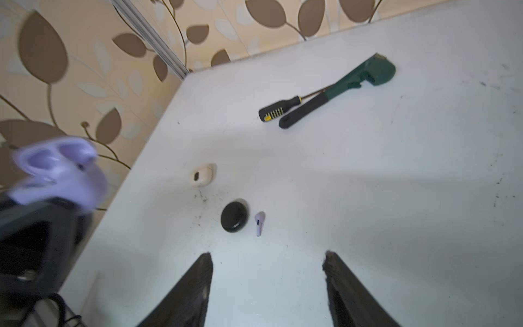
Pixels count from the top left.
Q1. In the camera image, which side of the hand is the shut black round case at pixel (234,215) on: right or left?
A1. Left.

Q2. Keeping the gripper fixed, which way in the image must the cream case at pixel (202,175) be moved to line up with it: left or right?
A2. Right.

